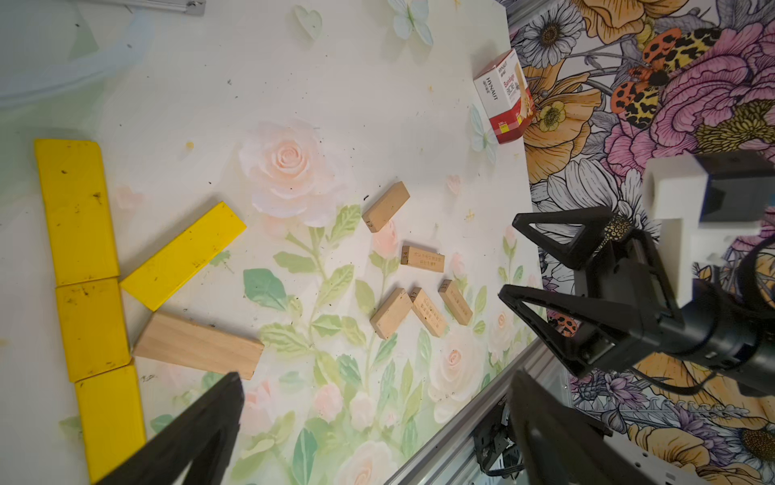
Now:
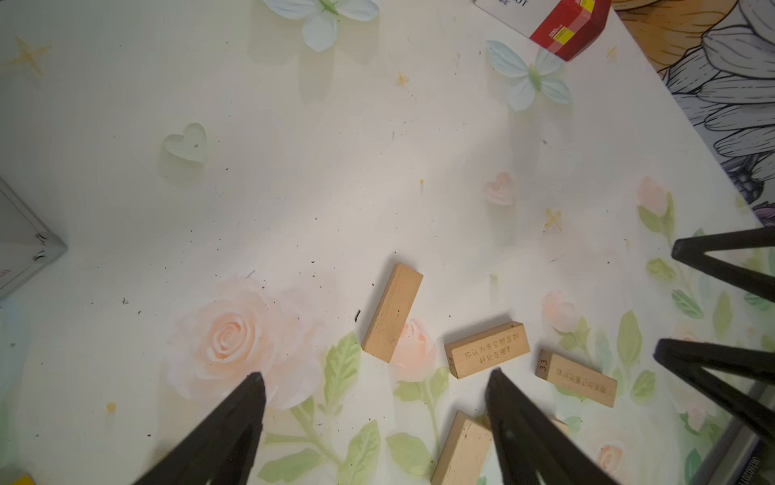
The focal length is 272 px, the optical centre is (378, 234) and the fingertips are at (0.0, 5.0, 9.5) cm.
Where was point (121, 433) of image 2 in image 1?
[189, 168]
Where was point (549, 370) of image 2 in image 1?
[447, 288]
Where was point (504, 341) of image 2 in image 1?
[434, 259]
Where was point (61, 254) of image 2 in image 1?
[198, 15]
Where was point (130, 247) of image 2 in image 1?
[246, 50]
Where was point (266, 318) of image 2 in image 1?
[315, 161]
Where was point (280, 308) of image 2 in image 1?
[325, 161]
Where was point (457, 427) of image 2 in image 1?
[396, 293]
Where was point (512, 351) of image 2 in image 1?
[435, 266]
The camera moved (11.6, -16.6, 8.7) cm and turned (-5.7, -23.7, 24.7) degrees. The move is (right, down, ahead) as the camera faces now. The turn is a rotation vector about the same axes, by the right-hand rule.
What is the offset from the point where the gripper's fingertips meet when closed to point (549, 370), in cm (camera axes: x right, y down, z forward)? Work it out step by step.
Same point in image 1: (447, 288)
Lens distortion: small
Corrected for the turn = (447, 288) rotated by (5.7, 23.7, -24.7) degrees = (600, 201)
Disparity in y = 201 - 370 = -169 px
Pixels from centre = 201 - 234 = -33 px
Depth = (focal length · move down - pixels from centre · move ahead) / disparity = (272 · (-16.6) - (-33) · 8.7) / (-169) = (-4515.2 - (-287.1)) / (-169) = -4228.1 / (-169) = 25.0 cm
Right of the camera ≈ 15.7 cm
Down from the camera ≈ 11.7 cm
Offset = (right, down, depth) - fingertips = (15.7, 11.7, 25.0) - (0.0, 5.0, 9.5) = (15.7, 6.7, 15.5) cm
Would closing now pinch that exact spot? no
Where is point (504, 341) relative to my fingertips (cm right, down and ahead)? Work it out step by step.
Same point in image 1: (434, 259)
Lens distortion: small
Corrected for the turn = (434, 259) rotated by (5.7, 23.7, -24.7) degrees = (568, 176)
Disparity in y = 176 - 341 = -165 px
Pixels from centre = 176 - 234 = -58 px
Depth = (focal length · move down - pixels from centre · move ahead) / disparity = (272 · (-16.6) - (-58) · 8.7) / (-165) = (-4515.2 - (-504.6)) / (-165) = -4010.6 / (-165) = 24.3 cm
Right of the camera ≈ 11.3 cm
Down from the camera ≈ 9.0 cm
Offset = (right, down, depth) - fingertips = (11.3, 9.0, 24.3) - (0.0, 5.0, 9.5) = (11.3, 4.0, 14.8) cm
Would closing now pinch that exact spot? no
